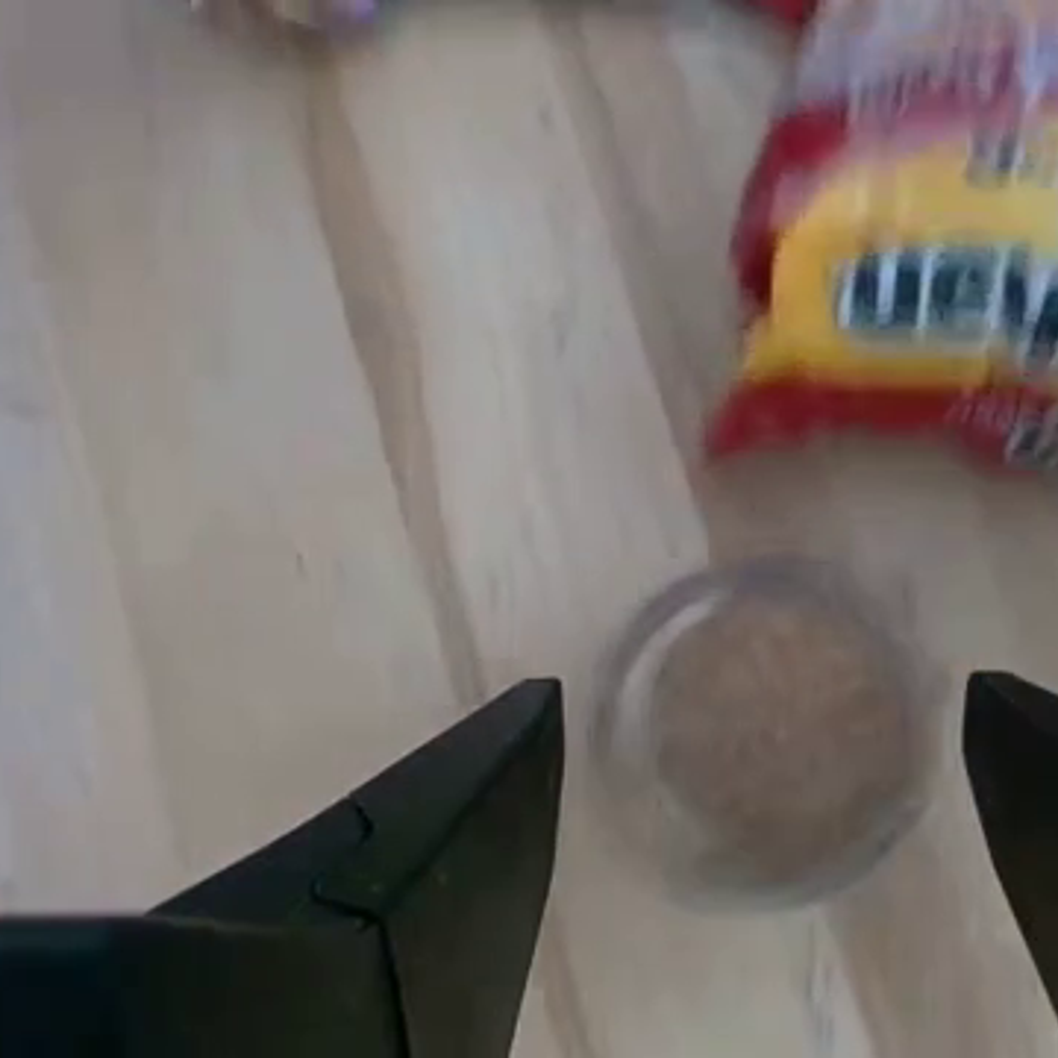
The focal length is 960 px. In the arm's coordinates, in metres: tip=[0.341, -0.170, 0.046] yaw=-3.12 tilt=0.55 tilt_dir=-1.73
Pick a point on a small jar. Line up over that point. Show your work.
Small jar: at (771, 715)
Going straight down, the gripper lands at: (699, 712)
Offset right in the image ≈ 0.012 m
Offset up in the image ≈ -0.001 m
Image right, in the arm's axes = (cos(yaw), sin(yaw)) = (cos(-3.12), sin(-3.12)) = (-1.000, -0.022)
Image up, in the arm's axes = (-sin(yaw), cos(yaw)) = (0.022, -1.000)
Move = offset right · image right + offset up · image up = 0.012 · (-1.000, -0.022) + (-0.001) · (0.022, -1.000) = (-0.012, 0.001) m
Target = tip + move = (0.341, -0.170) + (-0.012, 0.001) = (0.329, -0.169) m
Distance to move = √((-0.012)² + 0.001²) = 0.012 m
Already lined up (within 0.02 m)? 0.012 < 0.02, so yes
